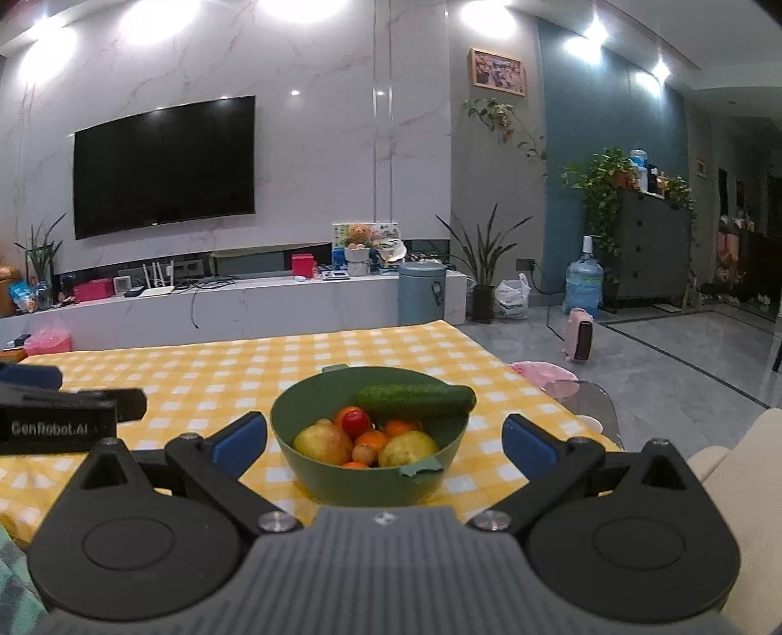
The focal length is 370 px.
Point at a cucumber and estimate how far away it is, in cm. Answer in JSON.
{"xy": [411, 402], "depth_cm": 36.7}
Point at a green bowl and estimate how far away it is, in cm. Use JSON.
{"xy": [321, 395], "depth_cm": 42.9}
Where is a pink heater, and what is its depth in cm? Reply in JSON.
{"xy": [579, 325], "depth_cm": 154.4}
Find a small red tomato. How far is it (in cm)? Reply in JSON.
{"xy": [354, 422], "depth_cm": 38.6}
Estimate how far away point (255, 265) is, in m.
2.094
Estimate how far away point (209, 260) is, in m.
2.006
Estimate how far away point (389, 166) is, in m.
2.081
